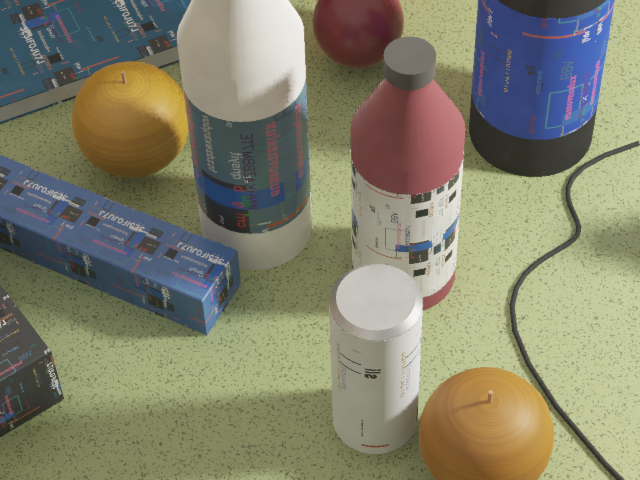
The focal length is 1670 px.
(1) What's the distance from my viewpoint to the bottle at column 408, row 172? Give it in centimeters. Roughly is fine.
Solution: 98 cm.
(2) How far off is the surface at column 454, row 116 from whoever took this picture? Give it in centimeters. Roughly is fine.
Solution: 99 cm.
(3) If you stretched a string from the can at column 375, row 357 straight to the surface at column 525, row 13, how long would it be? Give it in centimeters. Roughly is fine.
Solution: 25 cm.
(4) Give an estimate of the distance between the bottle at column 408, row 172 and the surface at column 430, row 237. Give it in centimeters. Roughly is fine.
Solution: 7 cm.
